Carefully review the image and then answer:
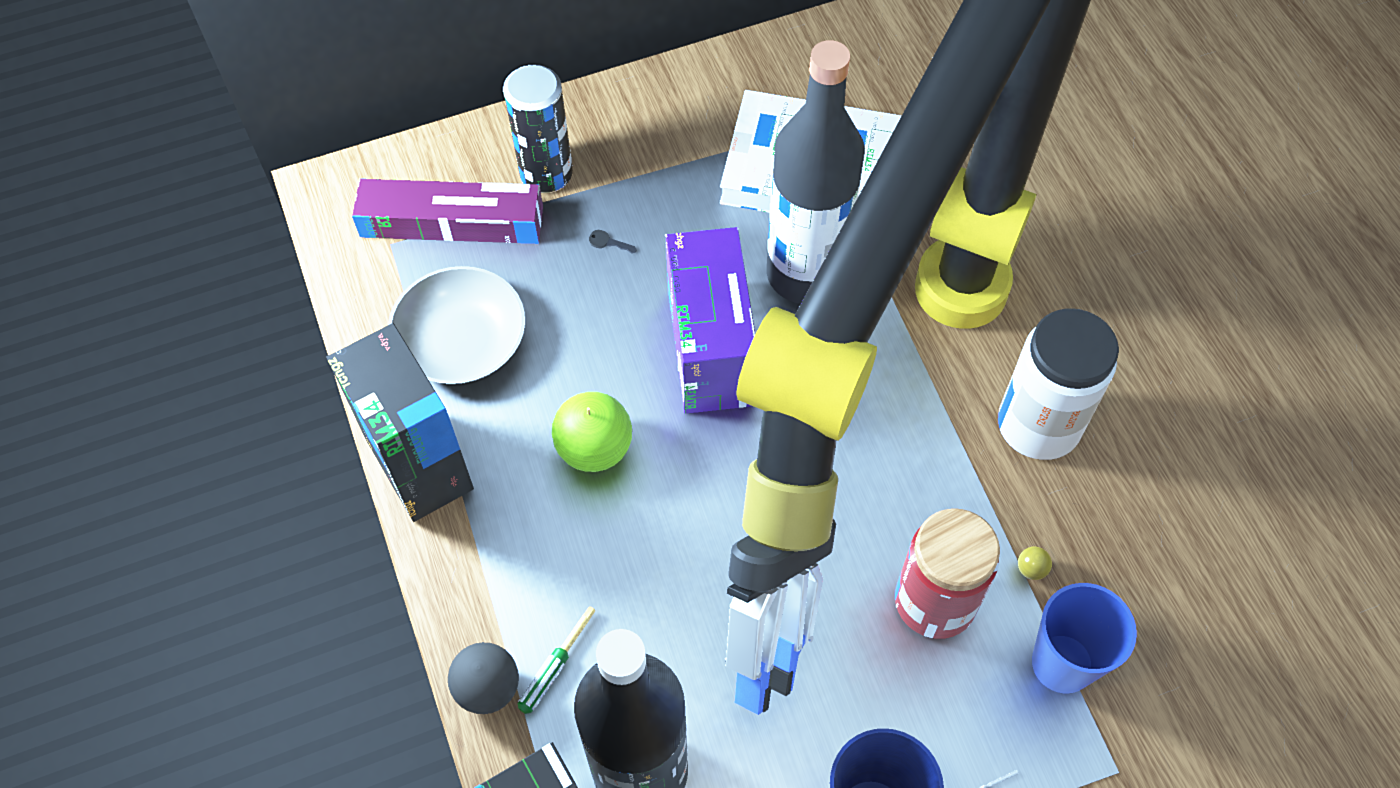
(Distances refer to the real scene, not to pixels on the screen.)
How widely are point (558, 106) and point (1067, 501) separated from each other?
0.580 m

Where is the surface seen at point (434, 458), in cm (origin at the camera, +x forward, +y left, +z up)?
(116.1, 21.8, -5.3)

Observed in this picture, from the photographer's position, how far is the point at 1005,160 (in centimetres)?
115.5

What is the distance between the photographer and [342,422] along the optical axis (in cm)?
208.0

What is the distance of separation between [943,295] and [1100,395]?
0.194m

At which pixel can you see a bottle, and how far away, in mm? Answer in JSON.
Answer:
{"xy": [632, 717], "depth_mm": 919}

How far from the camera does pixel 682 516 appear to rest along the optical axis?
123.2 cm

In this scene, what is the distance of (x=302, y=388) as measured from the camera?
2.108 metres

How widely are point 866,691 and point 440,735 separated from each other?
875 mm

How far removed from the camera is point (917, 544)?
1087 millimetres

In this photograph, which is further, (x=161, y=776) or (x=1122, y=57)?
(x=161, y=776)

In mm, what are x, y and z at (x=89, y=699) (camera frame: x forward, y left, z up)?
(1885, 814, -408)

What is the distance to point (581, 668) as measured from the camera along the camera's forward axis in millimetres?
1168

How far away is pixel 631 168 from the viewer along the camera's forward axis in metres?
1.412

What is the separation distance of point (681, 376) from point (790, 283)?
14.5 cm

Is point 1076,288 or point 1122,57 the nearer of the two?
point 1076,288

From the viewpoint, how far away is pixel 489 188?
135.5cm

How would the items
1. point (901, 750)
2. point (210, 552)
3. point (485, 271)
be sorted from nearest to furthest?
point (901, 750), point (485, 271), point (210, 552)
